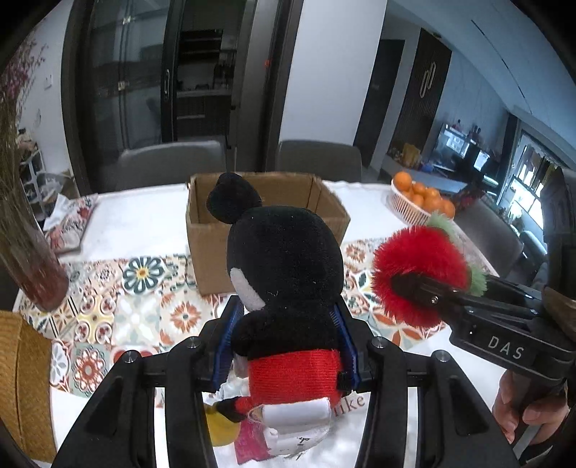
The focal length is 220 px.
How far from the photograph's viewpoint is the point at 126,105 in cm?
100.4

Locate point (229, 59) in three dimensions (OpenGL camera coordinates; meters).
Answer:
(-0.839, 2.790, -2.395)

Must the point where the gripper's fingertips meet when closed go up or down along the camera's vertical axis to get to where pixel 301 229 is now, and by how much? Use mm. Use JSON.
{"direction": "up", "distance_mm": 42}

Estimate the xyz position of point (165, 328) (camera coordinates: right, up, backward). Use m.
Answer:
(-0.193, -0.134, -0.302)

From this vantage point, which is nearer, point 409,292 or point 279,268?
point 279,268

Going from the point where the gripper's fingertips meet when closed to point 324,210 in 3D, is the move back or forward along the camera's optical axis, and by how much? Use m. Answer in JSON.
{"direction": "forward", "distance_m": 0.269}

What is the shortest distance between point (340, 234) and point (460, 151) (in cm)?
403.8

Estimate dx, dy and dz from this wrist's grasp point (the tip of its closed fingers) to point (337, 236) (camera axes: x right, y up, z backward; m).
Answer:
(0.080, 0.047, -0.202)

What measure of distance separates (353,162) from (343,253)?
504mm

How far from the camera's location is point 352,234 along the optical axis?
55.4cm

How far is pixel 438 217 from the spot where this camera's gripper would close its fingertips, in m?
0.133

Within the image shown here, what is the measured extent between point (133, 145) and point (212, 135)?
1.880 meters

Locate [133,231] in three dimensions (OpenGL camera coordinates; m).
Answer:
(-0.365, 0.033, -0.443)

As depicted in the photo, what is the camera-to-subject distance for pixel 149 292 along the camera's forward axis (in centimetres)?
34.3

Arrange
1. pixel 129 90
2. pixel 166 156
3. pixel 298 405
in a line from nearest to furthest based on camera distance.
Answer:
pixel 298 405
pixel 166 156
pixel 129 90

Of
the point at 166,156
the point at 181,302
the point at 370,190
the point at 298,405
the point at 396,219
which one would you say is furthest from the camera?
the point at 370,190

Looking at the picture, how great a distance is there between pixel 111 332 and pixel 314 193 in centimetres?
46.0

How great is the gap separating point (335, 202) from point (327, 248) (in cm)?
27.2

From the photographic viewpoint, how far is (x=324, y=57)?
1031 mm

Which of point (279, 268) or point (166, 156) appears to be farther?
point (166, 156)

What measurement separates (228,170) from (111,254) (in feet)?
4.950

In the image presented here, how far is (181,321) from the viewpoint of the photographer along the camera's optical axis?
0.318 metres

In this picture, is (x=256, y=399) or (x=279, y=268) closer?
(x=256, y=399)

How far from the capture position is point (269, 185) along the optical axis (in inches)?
15.98

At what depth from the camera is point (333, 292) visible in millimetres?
99

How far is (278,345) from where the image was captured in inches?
3.01

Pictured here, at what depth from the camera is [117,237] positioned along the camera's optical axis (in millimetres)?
418
